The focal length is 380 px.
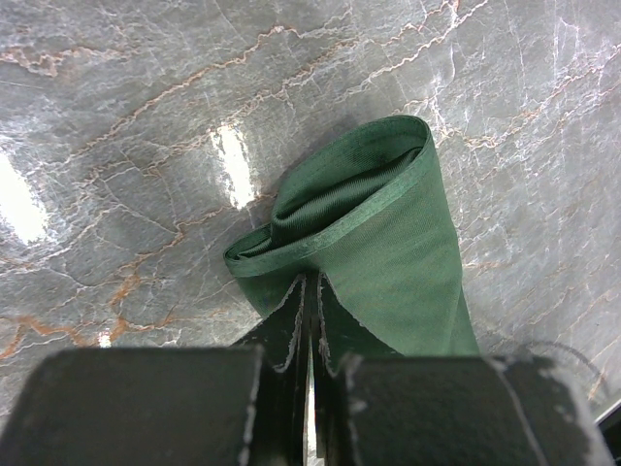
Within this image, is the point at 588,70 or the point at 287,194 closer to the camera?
the point at 287,194

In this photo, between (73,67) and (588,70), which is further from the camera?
(588,70)

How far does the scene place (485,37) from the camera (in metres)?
0.162

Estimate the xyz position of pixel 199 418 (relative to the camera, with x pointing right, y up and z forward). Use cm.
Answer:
(-0.9, -1.5, 3.1)

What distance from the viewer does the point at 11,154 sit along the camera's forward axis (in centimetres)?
10.1

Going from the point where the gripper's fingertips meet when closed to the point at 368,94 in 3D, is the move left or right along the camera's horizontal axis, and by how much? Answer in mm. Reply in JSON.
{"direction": "right", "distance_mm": 22}

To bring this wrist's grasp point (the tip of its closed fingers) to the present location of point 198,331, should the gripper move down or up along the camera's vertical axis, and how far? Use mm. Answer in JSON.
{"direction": "down", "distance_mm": 18}

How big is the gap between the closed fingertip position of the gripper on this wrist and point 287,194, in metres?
0.035

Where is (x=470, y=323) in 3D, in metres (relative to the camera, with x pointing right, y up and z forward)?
(0.091, -0.053, 0.224)

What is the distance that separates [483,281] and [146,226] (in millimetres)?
182

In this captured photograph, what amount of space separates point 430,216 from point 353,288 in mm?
44

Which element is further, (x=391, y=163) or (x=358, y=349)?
(x=391, y=163)

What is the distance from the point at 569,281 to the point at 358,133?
219mm

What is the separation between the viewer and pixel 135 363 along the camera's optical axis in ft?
0.110

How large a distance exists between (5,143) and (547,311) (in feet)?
1.010

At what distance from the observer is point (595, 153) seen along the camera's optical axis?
0.752 feet

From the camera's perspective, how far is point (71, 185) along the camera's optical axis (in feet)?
0.361

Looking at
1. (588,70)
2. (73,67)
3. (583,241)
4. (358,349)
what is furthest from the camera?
(583,241)

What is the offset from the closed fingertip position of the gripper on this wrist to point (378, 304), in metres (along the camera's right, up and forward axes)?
(0.029, -0.012, 0.019)

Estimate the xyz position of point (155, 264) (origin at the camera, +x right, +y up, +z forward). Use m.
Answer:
(-0.054, -0.010, 0.129)

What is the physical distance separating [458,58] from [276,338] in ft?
0.458

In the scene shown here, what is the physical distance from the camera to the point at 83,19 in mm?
99

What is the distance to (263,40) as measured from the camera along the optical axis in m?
0.121

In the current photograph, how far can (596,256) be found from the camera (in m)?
0.273

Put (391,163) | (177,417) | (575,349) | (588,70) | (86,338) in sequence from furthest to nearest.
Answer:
1. (575,349)
2. (588,70)
3. (391,163)
4. (86,338)
5. (177,417)

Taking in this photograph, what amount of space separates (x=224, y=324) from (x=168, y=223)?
0.154 ft

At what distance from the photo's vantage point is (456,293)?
7.49 inches
